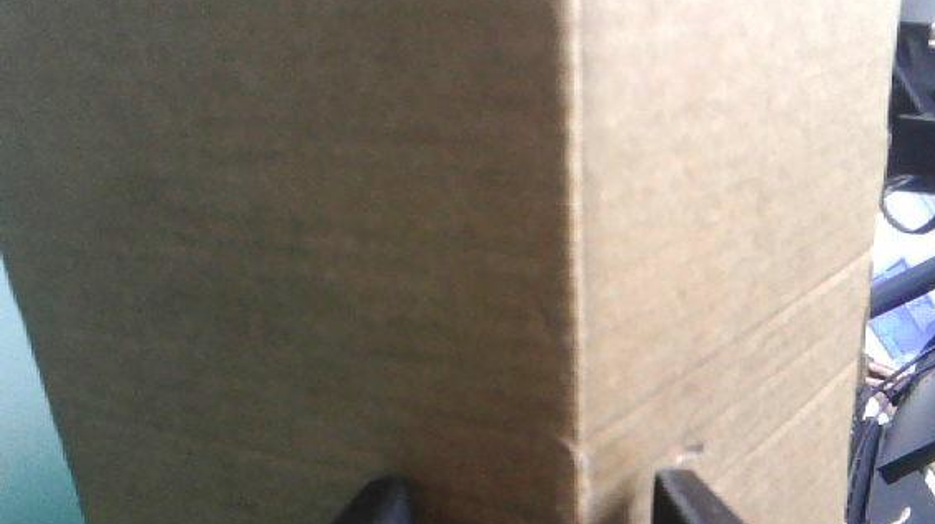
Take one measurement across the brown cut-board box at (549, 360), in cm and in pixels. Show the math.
Physical span ≈ 17.9 cm
Edge pixels: (38, 360), (854, 360)
Apparent span = 854 - 38 = 816 px
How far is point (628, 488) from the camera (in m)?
0.118
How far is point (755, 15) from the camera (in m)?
0.128
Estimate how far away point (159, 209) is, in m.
0.125
